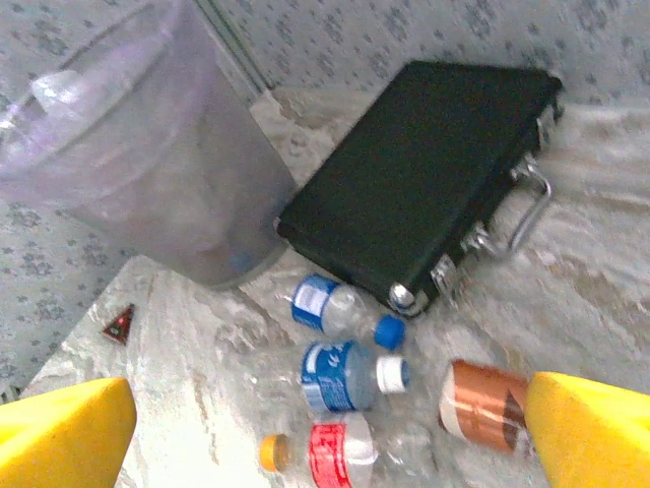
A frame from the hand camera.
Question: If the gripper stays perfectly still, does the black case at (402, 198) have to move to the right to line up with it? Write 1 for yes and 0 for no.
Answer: 0

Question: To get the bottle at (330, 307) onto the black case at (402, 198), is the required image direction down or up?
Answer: up

